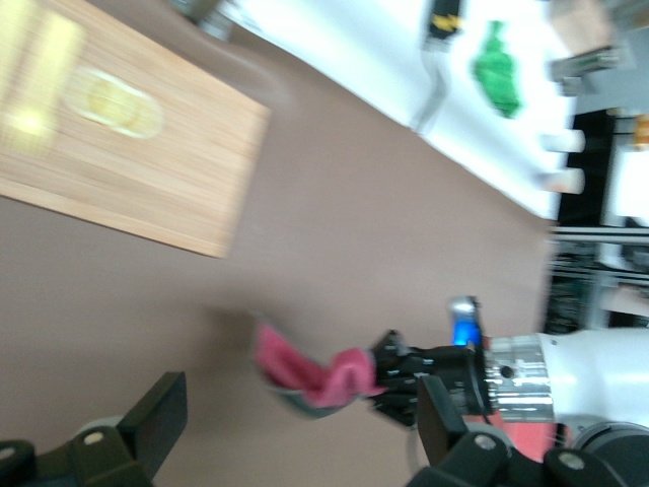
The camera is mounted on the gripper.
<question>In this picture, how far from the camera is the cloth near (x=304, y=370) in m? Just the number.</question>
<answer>0.420</answer>
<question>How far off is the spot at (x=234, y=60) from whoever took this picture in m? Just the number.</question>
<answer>0.566</answer>
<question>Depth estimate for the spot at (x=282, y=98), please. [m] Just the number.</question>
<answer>0.620</answer>
